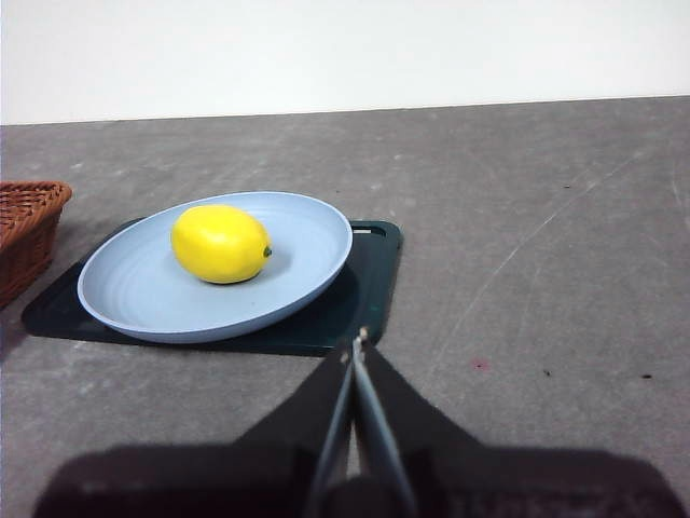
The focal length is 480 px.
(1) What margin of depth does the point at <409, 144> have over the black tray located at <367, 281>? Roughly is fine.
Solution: Approximately 0.25 meters.
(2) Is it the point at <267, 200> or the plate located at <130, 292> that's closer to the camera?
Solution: The plate located at <130, 292>.
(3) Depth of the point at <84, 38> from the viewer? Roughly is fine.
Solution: Approximately 0.76 meters.
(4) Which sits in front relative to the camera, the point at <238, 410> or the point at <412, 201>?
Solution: The point at <238, 410>.
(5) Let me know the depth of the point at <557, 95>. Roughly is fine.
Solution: Approximately 0.71 meters.
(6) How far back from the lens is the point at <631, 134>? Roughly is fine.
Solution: Approximately 0.58 meters.
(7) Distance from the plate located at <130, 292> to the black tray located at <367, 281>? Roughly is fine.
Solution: Approximately 0.18 meters.
